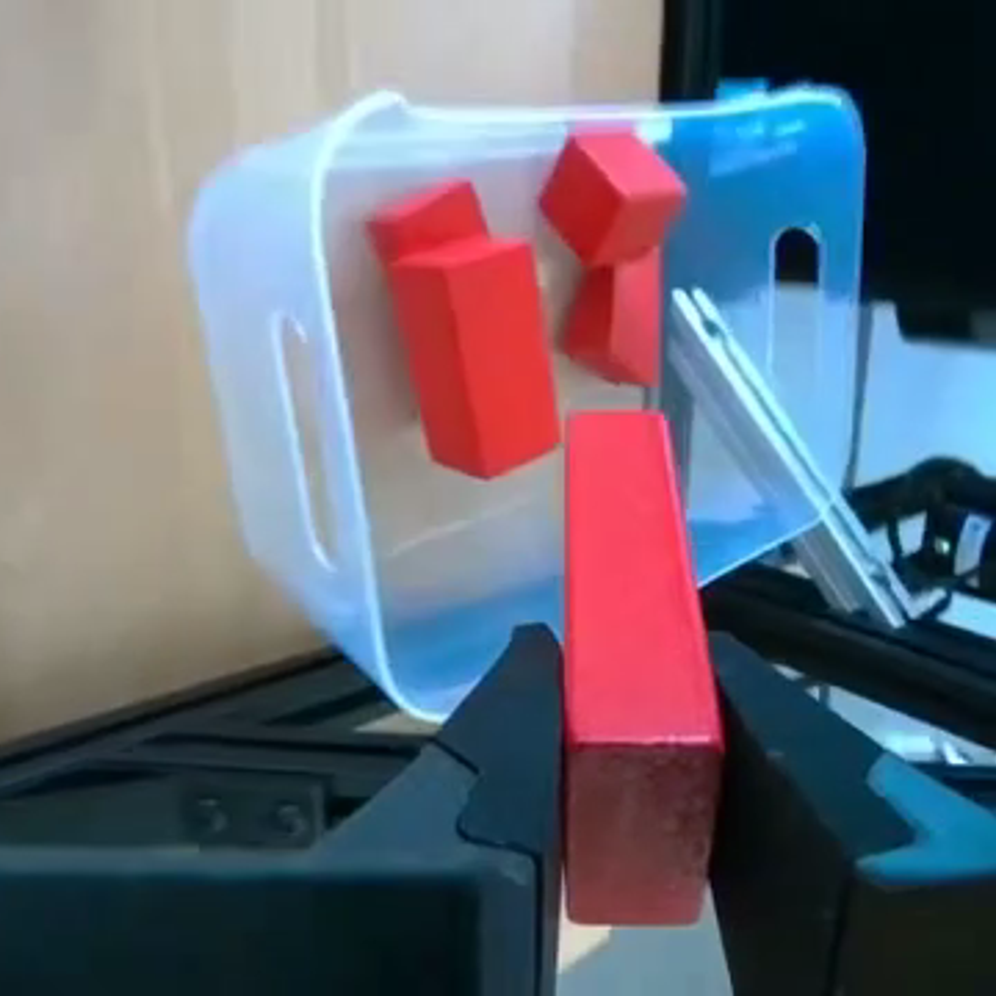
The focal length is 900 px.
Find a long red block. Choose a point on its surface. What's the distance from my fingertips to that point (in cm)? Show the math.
Where the fingertips would meet: at (623, 664), depth ≈ 11.0 cm
Long red block: at (629, 623), depth ≈ 9.2 cm
Forward = object depth - fingertip depth = 9.2 - 11.0 = -1.8 cm
Right of the fingertips ≈ -0.1 cm
Down from the fingertips ≈ -0.7 cm
Distance = sqrt(forward^2 + right^2 + down^2) = sqrt((-1.8)^2 + (-0.1)^2 + (-0.7)^2) = 1.9 cm
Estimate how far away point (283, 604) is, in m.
0.275
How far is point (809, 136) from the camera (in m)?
0.283
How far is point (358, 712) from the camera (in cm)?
26.1
